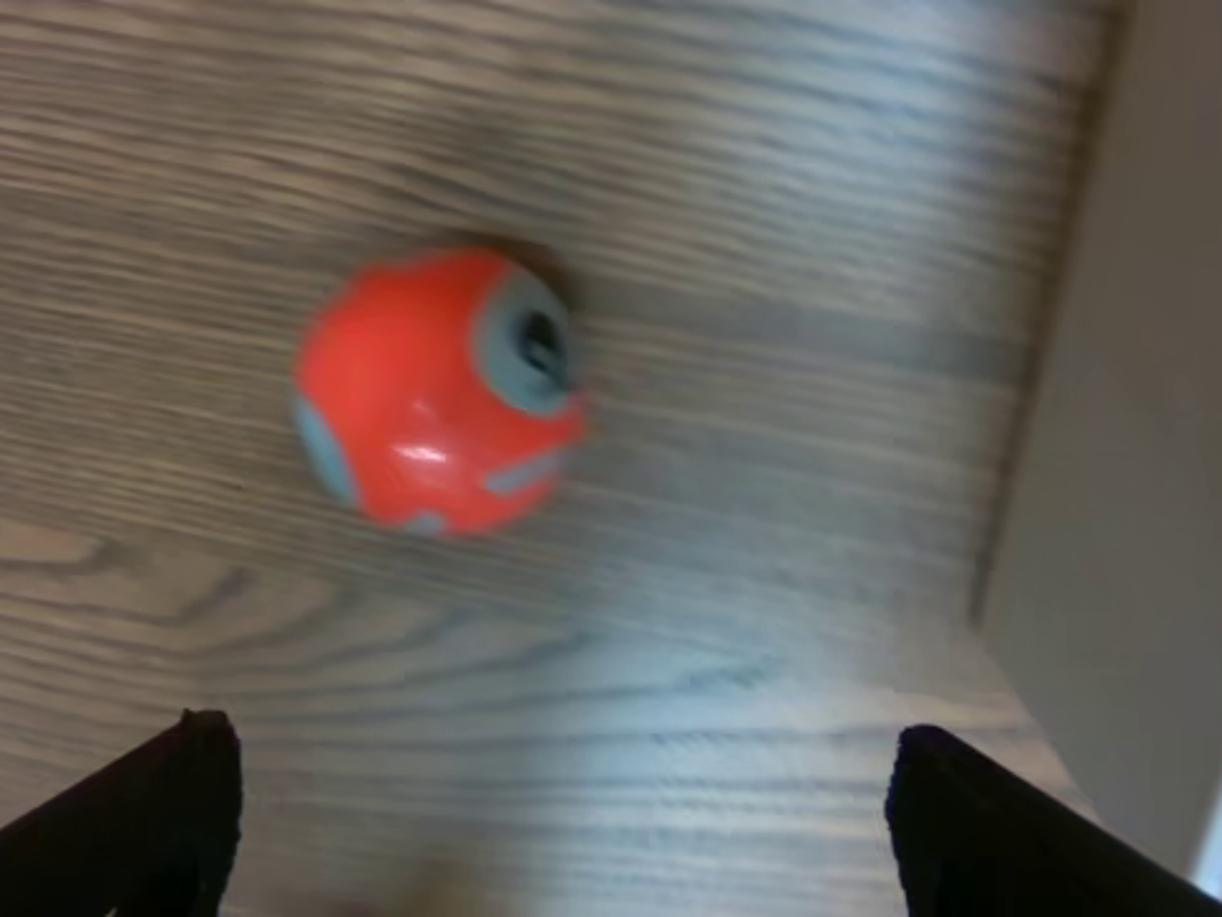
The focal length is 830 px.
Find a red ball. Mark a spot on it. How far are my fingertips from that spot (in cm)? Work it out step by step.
Where the fingertips would meet: pixel (564, 754), depth ≈ 9.5 cm
Red ball: pixel (441, 403), depth ≈ 14.4 cm
Forward = object depth − fingertip depth = 14.4 − 9.5 = 4.9 cm
Right of the fingertips ≈ -2.2 cm
Down from the fingertips ≈ -4.4 cm
Total distance = √(forward² + right² + down²) = √(4.9² + (-2.2)² + (-4.4)²) = 6.9 cm
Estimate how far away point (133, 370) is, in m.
0.212
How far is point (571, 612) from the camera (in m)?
0.218
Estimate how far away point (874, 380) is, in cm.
19.0
